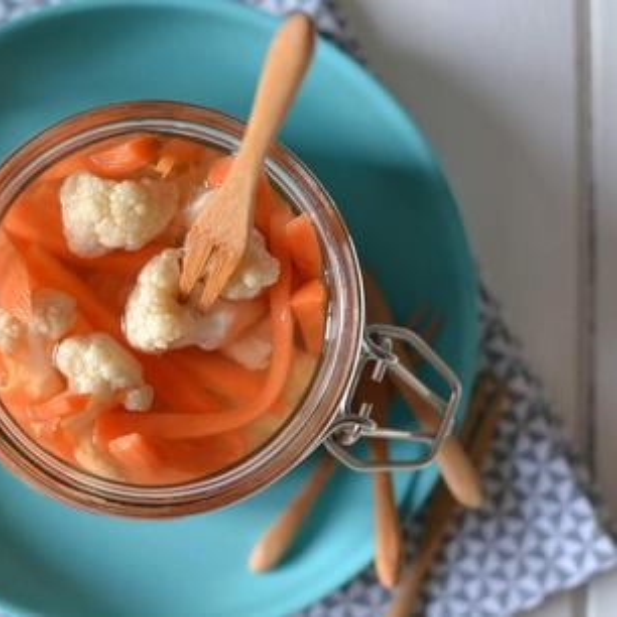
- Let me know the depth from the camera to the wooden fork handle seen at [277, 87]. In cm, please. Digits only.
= 42.4
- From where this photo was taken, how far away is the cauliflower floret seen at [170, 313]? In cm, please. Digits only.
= 49.3
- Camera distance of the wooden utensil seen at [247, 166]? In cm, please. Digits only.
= 44.1
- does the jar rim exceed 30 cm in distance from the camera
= Yep
